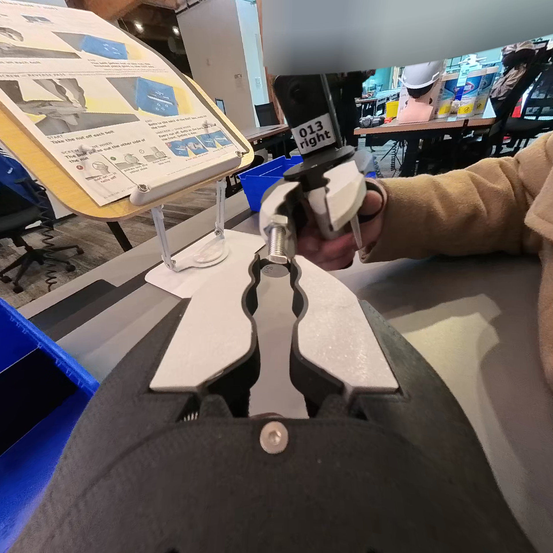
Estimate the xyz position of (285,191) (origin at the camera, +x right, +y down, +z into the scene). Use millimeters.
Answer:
(8, -73, 199)

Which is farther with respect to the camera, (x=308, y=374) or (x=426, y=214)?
(x=426, y=214)

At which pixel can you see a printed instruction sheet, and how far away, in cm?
(119,119), 34.2 cm

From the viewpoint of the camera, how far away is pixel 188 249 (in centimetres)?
52.4

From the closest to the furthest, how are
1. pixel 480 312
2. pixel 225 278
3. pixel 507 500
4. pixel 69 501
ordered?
pixel 69 501
pixel 225 278
pixel 507 500
pixel 480 312

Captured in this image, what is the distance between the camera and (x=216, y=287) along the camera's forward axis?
10.0cm

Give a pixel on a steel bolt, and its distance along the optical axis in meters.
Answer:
[277, 243], 0.137 meters

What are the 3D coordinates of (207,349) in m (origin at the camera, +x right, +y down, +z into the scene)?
(-0.022, 0.023, 0.073)

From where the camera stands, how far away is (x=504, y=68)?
61.22 inches

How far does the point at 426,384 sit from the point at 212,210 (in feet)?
2.437

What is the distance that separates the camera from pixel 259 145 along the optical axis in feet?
8.248

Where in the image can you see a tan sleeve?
(448, 209)

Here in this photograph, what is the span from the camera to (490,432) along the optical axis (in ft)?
0.627

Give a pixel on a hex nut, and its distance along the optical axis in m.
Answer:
(275,222), 0.147 m

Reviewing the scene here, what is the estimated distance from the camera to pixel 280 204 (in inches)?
7.01

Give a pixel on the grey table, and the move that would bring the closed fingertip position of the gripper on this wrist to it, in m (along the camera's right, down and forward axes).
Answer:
(448, 329), offset (0.203, 0.073, 0.131)

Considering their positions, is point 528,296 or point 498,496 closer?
point 498,496

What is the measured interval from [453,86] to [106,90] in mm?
1864

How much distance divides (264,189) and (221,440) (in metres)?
0.593

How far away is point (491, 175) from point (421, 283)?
0.172 metres

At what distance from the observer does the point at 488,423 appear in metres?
0.196

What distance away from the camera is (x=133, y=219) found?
10.439 feet
